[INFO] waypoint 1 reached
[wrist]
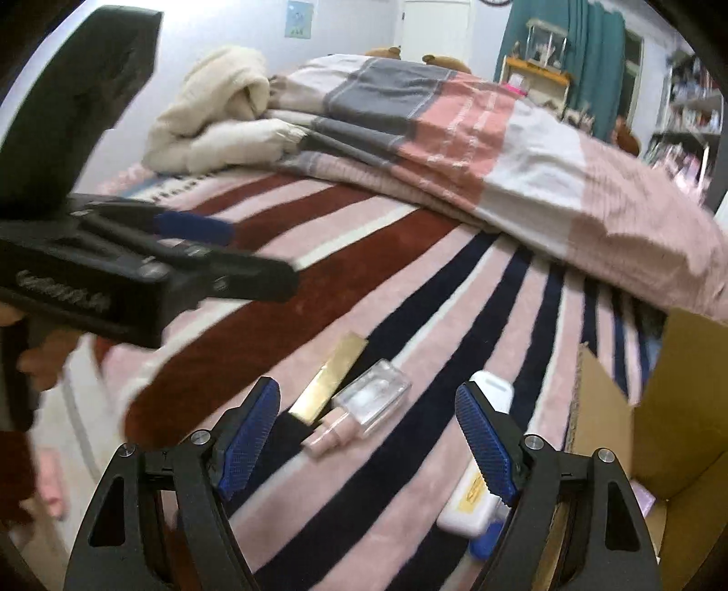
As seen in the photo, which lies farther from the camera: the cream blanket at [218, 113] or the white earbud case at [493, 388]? the cream blanket
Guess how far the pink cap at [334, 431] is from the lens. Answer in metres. about 0.175m
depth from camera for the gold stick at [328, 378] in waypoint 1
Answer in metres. about 0.205m
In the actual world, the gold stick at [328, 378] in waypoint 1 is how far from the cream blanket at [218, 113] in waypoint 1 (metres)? about 0.636m
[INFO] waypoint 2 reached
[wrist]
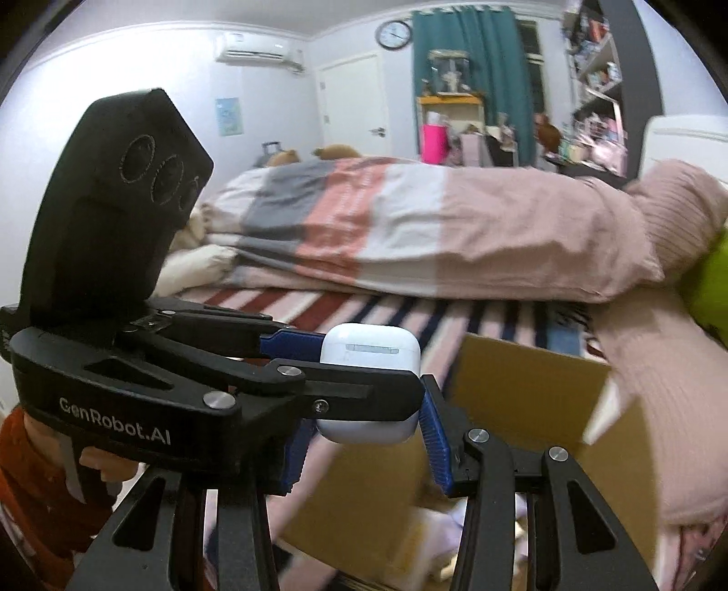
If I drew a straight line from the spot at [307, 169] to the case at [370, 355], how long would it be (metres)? about 0.734m
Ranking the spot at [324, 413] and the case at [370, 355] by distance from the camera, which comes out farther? the case at [370, 355]
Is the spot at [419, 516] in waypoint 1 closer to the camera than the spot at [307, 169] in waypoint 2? yes
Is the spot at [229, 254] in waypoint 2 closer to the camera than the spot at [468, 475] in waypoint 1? no
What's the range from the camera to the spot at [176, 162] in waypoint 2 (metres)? about 0.087m
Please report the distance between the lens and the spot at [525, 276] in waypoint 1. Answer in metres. about 0.361m
